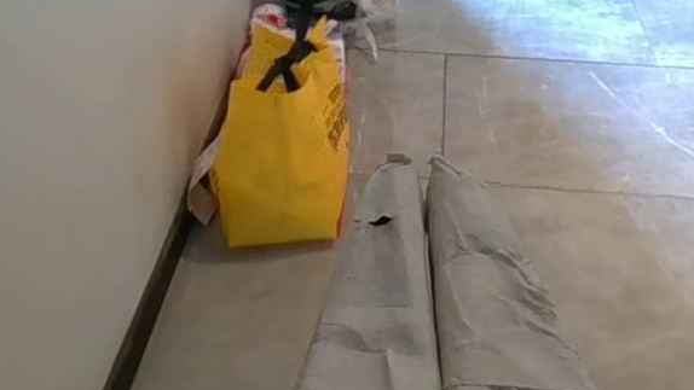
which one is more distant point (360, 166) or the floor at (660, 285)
point (360, 166)
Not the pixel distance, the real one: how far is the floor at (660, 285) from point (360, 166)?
~0.49 m
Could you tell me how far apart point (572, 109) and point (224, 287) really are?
~0.74 m
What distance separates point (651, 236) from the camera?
~1.16 m
